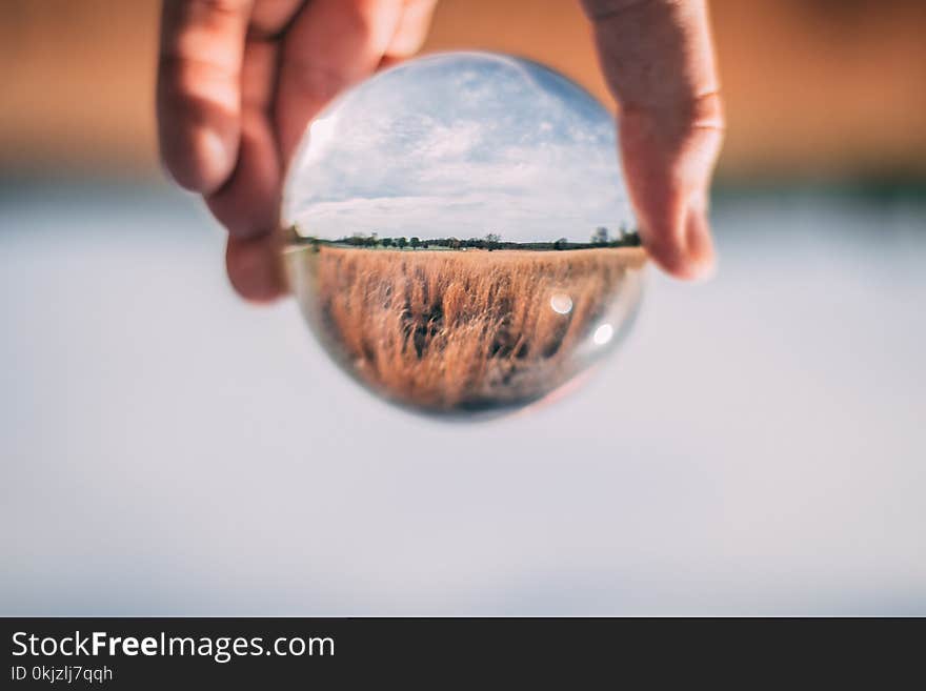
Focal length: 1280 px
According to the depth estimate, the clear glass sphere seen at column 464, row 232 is 27.2 centimeters from the camera.
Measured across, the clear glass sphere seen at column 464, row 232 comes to 7.9 centimeters.
